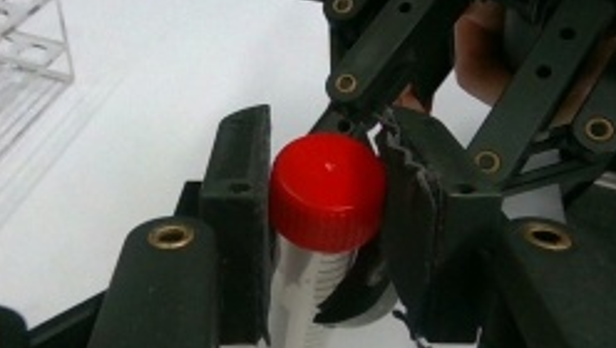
the red cap at x=326, y=192 distance from viewpoint (cm): 9.1
excess range of the point at x=607, y=200 relative to the point at x=388, y=6 (cm): 111.6
camera range to the point at x=515, y=48 (cm): 16.0
depth at the point at x=212, y=272 (cm): 6.5
the point at x=353, y=212 distance from lens (cm): 9.1
the point at x=490, y=13 z-depth (cm): 16.1
true distance the point at x=490, y=13 to the red cap at x=326, y=192 (cm): 10.0
range to the point at x=73, y=65 (cm): 34.6
